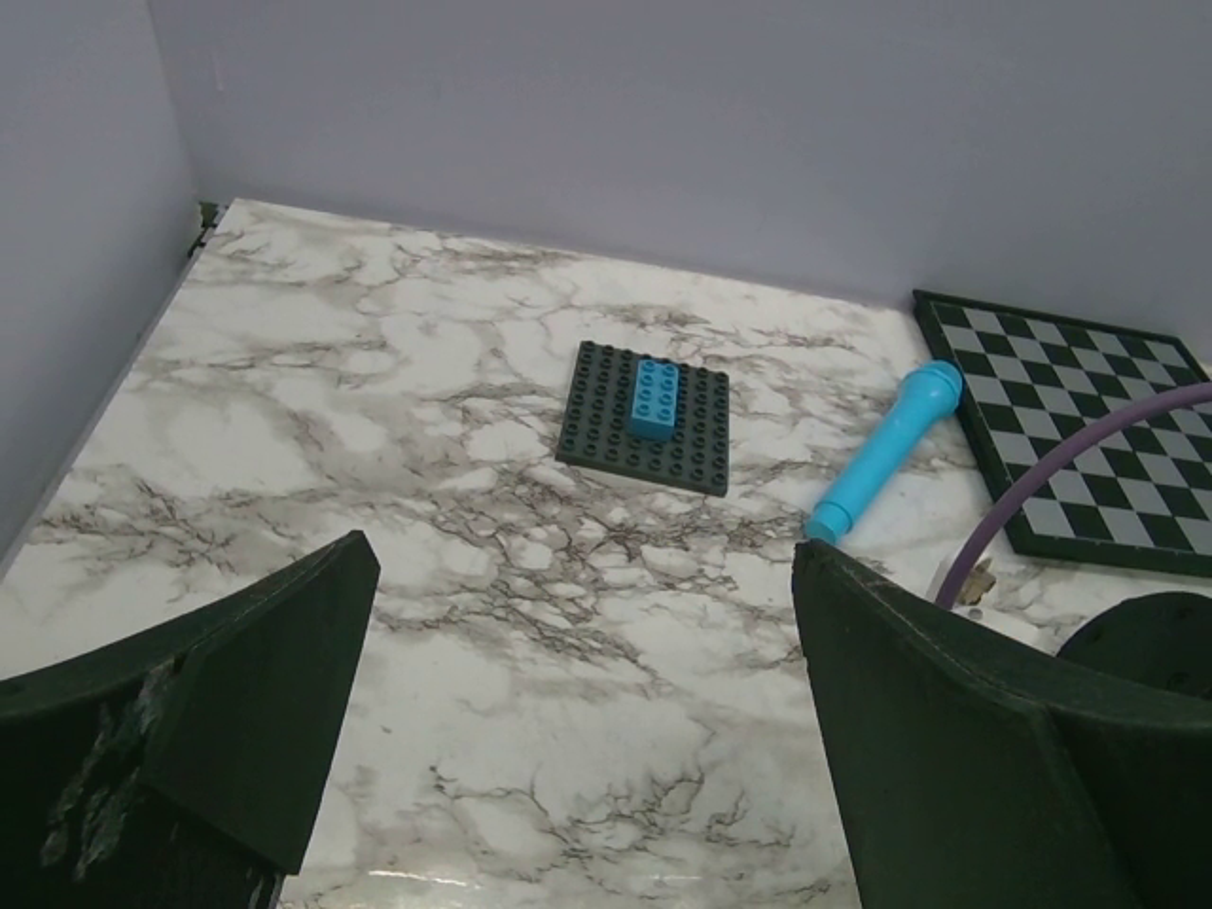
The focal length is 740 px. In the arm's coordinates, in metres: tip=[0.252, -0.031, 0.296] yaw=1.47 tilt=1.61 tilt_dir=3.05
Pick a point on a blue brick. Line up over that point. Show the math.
Blue brick: at (654, 406)
Where the gripper would land: (478, 890)
Gap right in the picture ~ 0.089 m
Gap up in the picture ~ 0.316 m
Picture right, in the arm's axes = (cos(yaw), sin(yaw)) = (cos(1.47), sin(1.47)) = (0.101, 0.995)
Picture up, in the arm's axes = (-sin(yaw), cos(yaw)) = (-0.995, 0.101)
Move = gap right * picture right + gap up * picture up = 0.089 * (0.101, 0.995) + 0.316 * (-0.995, 0.101) = (-0.305, 0.120) m
Target = tip + move = (0.252, -0.031) + (-0.305, 0.120) = (-0.053, 0.089) m
Distance to move = sqrt((-0.305)**2 + 0.120**2) = 0.328 m
Lined up to begin with (within 0.02 m)? 0.328 >= 0.02, so no
